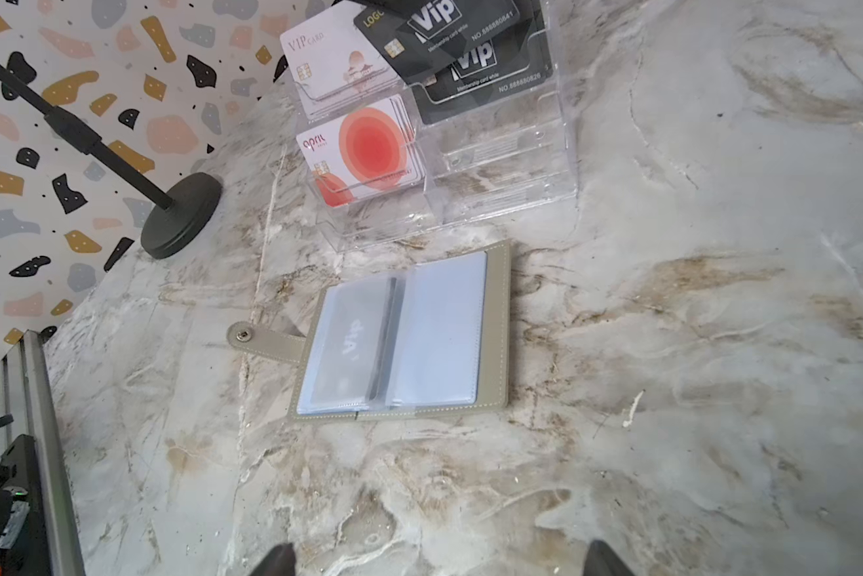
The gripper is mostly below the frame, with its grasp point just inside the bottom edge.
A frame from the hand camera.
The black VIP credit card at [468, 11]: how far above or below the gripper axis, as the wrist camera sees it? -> 12.0 cm up
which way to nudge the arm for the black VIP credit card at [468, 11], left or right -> right
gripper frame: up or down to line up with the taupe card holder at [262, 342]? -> down
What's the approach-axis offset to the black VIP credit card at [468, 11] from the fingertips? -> 22.6 cm
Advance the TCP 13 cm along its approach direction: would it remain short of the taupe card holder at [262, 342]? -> yep
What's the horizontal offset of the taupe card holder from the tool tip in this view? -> 14.5 cm to the left
